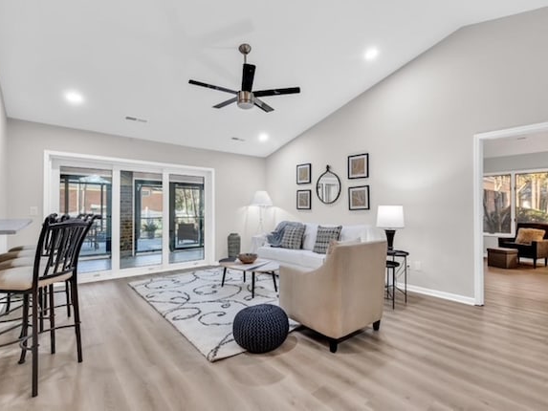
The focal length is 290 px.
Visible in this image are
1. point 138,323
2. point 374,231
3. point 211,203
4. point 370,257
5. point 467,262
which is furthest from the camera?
point 211,203

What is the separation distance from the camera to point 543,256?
5.94m

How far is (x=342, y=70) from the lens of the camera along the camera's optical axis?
168 inches

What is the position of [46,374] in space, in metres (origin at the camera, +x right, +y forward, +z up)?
(-1.67, 2.16, -1.24)

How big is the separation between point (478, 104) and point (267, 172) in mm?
4413

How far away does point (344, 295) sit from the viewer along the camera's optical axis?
7.91 feet

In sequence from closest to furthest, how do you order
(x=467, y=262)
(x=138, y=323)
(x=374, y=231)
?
(x=138, y=323), (x=467, y=262), (x=374, y=231)

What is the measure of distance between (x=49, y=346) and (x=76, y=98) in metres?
3.16

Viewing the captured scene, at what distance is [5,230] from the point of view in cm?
175

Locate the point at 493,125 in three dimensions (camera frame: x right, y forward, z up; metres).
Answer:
(2.72, 3.52, 0.99)

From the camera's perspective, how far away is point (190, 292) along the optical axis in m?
4.11

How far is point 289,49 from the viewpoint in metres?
3.72

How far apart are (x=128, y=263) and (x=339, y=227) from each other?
12.6 feet

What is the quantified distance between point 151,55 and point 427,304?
15.1 feet

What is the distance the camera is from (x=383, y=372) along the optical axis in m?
2.14

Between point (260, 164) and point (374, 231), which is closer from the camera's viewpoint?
point (374, 231)

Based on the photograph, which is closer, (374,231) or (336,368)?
(336,368)

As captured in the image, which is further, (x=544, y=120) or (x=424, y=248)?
(x=424, y=248)

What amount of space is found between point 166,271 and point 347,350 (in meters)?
4.10

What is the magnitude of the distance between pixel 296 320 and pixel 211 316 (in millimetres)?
1017

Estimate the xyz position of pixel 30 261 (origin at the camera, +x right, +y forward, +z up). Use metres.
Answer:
(-2.05, 2.48, -0.47)

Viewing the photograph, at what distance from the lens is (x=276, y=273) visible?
200 inches

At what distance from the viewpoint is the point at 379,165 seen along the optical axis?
473cm
